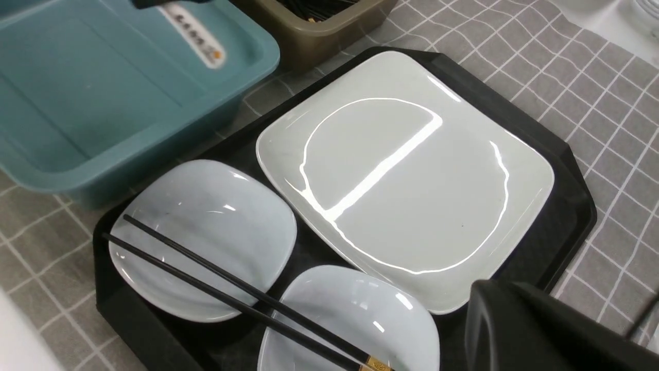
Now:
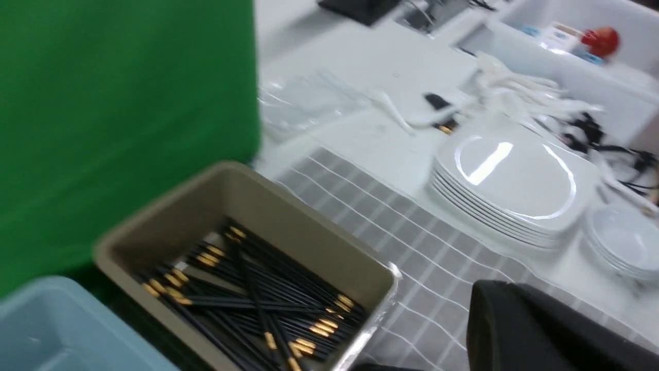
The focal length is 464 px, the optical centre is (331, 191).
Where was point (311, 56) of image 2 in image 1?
out of view
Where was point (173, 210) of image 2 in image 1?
out of view
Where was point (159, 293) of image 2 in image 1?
out of view
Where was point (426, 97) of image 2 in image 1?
out of view
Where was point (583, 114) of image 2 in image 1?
out of view
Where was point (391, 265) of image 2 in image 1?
out of view
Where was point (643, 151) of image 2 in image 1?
out of view
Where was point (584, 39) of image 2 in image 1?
out of view
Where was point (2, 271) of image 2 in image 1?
out of view
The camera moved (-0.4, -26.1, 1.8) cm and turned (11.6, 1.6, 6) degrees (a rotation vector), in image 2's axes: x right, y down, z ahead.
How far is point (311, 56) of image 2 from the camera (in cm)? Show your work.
Match in image 1: out of view, so can't triangulate
Depth by eye ~ 104.5 cm
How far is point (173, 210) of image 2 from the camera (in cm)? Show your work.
Match in image 1: out of view, so can't triangulate
Depth by eye ~ 58.4 cm
